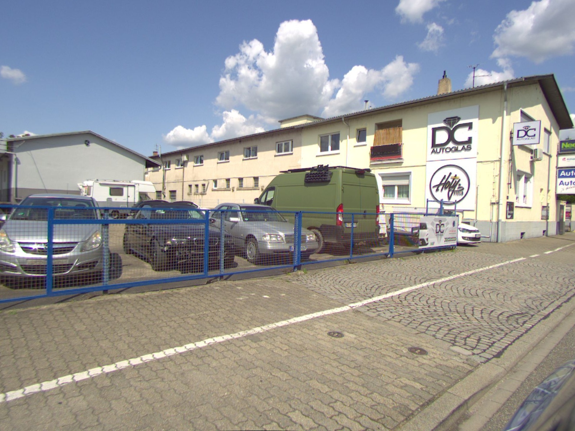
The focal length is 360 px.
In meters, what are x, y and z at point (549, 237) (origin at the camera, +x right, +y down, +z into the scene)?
(14.09, 1.17, 20.48)

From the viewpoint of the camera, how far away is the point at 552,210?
2357 cm

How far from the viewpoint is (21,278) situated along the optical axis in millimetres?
4973

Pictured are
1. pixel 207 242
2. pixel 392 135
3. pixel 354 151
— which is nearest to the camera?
pixel 207 242

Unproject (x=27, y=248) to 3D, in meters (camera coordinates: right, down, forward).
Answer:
(-3.85, 0.47, 5.01)

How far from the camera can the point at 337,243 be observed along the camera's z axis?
10505 millimetres

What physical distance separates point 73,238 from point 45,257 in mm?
475

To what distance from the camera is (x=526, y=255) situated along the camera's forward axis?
12.6 metres

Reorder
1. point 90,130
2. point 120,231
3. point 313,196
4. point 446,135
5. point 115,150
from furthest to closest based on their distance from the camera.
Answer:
point 115,150 > point 90,130 > point 446,135 > point 313,196 > point 120,231

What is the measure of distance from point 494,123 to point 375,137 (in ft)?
20.5

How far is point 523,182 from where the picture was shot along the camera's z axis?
19.7 meters

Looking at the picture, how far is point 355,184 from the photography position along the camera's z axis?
10705 millimetres

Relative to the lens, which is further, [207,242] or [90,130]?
[90,130]

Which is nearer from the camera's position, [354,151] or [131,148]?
[354,151]

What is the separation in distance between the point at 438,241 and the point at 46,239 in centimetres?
1145

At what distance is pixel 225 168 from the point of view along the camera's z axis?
111ft

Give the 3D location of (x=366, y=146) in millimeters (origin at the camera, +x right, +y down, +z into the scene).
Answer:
(4887, -4203, 22863)

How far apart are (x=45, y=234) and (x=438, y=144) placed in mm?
19305

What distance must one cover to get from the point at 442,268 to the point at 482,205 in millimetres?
11094

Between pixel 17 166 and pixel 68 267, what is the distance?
28.7m

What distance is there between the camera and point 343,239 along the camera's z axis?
989 centimetres

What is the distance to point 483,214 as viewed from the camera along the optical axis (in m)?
18.2

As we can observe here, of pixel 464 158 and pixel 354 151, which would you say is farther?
pixel 354 151
